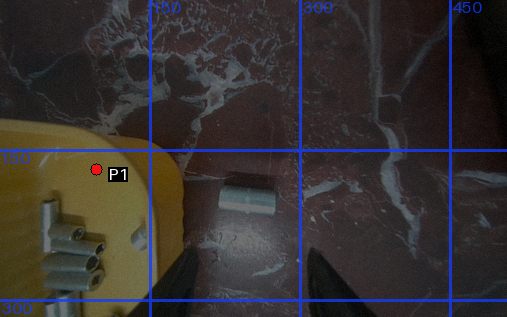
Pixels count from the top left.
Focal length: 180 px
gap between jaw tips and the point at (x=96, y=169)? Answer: About 16.4 cm
